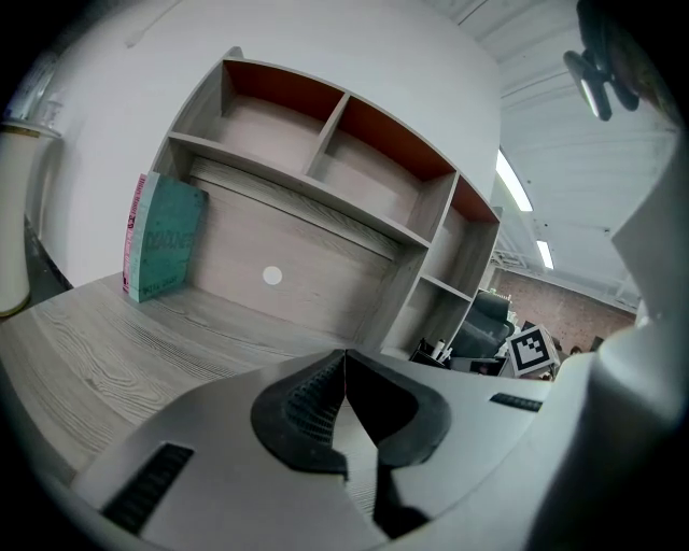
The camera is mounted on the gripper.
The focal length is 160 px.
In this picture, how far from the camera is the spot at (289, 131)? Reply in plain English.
It's about 327mm away.

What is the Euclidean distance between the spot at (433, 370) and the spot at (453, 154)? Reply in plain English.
Straight line: 685mm.

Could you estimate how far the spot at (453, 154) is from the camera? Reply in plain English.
431mm, roughly.

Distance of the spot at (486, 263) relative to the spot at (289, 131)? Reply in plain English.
673mm or so.

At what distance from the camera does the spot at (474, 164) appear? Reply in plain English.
About 458mm from the camera.

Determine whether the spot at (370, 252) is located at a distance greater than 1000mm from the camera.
Nope

